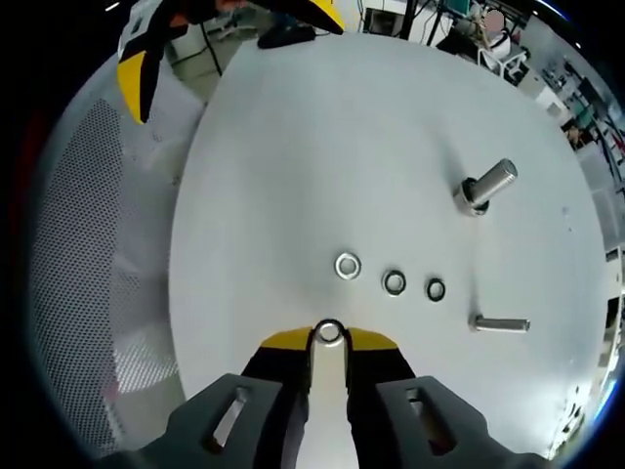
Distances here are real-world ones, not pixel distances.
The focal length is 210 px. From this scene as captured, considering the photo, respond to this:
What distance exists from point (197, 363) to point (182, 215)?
0.13 m

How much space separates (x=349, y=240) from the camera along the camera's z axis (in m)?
0.15

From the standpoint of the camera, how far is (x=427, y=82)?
22.5 centimetres

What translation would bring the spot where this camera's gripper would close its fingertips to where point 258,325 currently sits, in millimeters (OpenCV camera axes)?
(-50, 2, 11)

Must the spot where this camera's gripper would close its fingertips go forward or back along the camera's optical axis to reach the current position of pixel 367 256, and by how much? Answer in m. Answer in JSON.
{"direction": "forward", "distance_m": 0.026}

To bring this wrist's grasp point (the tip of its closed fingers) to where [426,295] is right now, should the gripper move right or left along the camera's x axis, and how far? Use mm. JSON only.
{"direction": "right", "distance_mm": 78}

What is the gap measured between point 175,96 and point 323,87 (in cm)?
19.2

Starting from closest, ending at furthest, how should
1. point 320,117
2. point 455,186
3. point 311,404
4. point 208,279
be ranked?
point 311,404 < point 208,279 < point 455,186 < point 320,117

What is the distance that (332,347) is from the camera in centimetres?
13.3

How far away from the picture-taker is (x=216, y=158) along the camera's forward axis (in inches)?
6.99

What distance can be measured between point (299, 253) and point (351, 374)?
98 mm

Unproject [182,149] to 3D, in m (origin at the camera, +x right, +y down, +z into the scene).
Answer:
(-0.165, -0.107, 0.189)

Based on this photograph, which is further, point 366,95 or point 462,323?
point 366,95

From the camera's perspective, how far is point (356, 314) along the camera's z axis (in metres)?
0.14

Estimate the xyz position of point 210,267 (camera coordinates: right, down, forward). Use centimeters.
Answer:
(-8.9, 2.3, 14.9)

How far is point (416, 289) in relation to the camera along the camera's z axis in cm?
14.4

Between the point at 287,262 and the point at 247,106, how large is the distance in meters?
0.19

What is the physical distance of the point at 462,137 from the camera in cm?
19.1

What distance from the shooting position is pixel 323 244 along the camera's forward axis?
154 mm

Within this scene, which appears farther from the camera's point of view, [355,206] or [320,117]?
[320,117]

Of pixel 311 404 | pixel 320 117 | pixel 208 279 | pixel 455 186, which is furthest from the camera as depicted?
pixel 320 117

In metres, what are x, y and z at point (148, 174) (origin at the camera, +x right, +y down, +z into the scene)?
(-0.186, -0.070, 0.159)

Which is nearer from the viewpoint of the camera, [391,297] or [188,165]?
[391,297]

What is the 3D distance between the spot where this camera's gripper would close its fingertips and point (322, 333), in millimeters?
3

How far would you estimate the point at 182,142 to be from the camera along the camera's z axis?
0.19 m

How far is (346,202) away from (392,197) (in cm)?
4.0

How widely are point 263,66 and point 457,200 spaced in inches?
12.79
